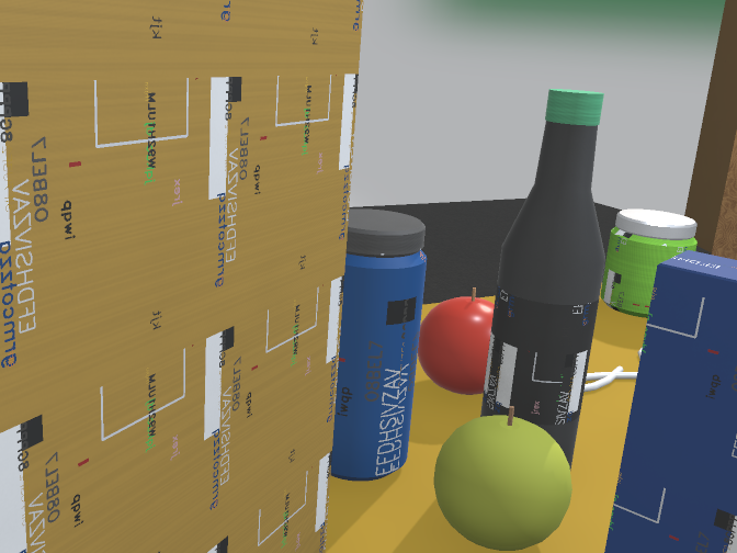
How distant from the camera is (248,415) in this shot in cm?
31.7

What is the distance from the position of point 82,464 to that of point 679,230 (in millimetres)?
688

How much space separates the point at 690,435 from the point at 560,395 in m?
0.157

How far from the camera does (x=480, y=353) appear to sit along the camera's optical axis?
578mm

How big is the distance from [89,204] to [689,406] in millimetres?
238

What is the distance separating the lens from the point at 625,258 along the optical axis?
82.0 cm

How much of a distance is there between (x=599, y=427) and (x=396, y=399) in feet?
0.611

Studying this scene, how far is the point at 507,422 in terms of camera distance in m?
0.426

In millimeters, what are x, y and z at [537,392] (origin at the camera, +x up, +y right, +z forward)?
(-68, 99, 481)

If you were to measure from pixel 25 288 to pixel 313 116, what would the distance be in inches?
5.69

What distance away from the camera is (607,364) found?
2.285ft

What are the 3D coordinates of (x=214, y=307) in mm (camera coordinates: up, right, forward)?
(-11, -54, 283)

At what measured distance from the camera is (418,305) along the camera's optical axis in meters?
0.465

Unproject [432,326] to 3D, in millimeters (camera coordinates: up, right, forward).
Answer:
(-36, 47, 595)

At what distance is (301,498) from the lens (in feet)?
1.225

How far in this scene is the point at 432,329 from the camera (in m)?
0.594

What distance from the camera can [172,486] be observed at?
0.281 m
